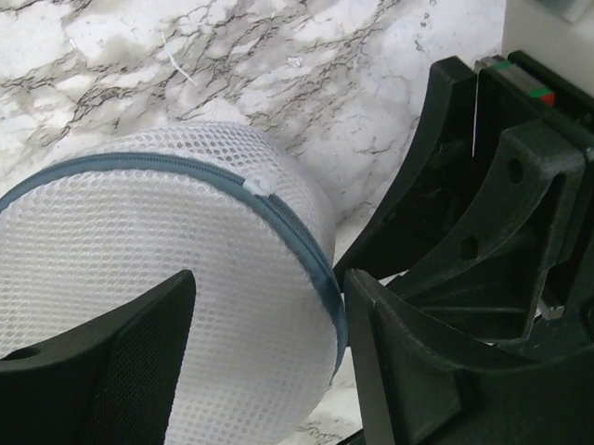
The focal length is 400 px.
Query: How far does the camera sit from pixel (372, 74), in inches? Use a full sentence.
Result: Seen from the camera, pixel (372, 74) lies at a depth of 12.0 in.
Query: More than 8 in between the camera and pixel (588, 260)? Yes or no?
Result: No
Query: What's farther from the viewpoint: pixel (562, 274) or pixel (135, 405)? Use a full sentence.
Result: Of the pair pixel (562, 274) and pixel (135, 405), the one farther out is pixel (562, 274).
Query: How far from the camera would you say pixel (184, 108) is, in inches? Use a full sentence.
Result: From the lens, pixel (184, 108) is about 10.8 in away.
